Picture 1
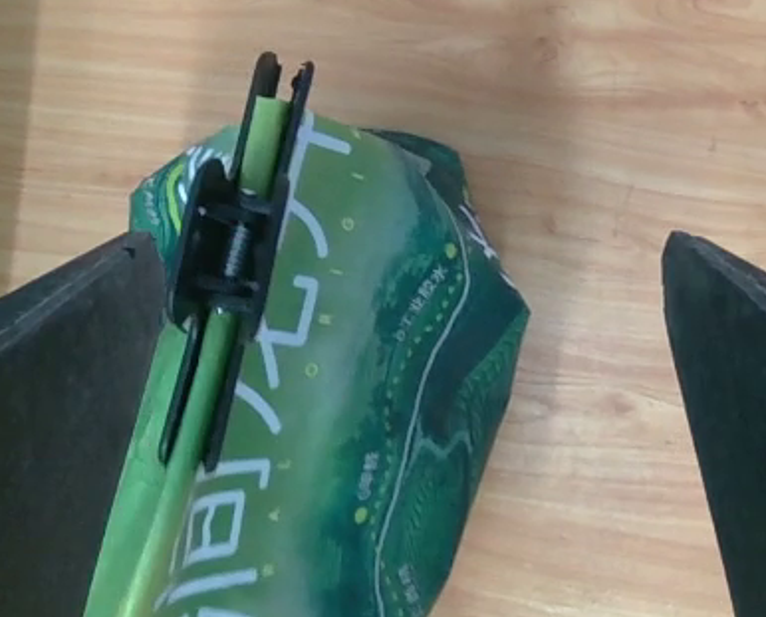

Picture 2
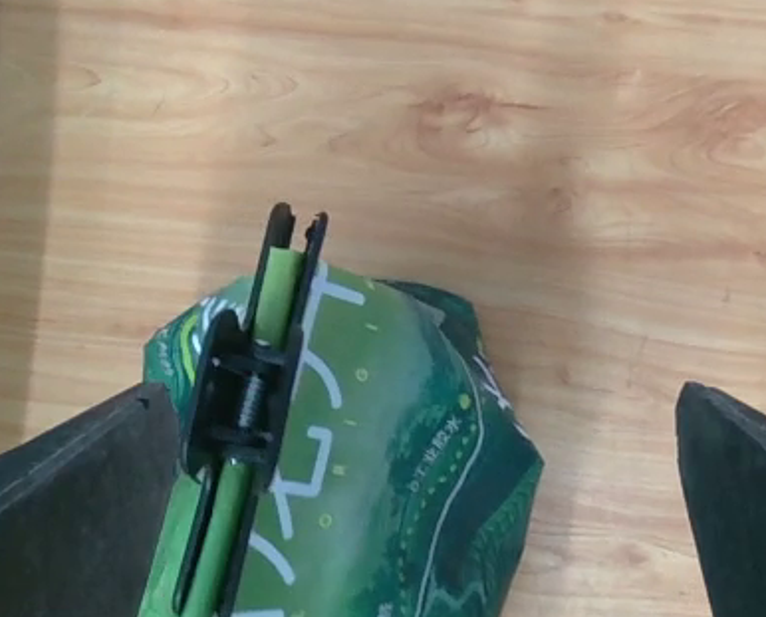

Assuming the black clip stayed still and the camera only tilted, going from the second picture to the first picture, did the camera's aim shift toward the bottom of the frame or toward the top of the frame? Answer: toward the bottom of the frame
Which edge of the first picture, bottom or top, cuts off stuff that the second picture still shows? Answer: top
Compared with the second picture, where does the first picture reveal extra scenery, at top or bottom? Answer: bottom
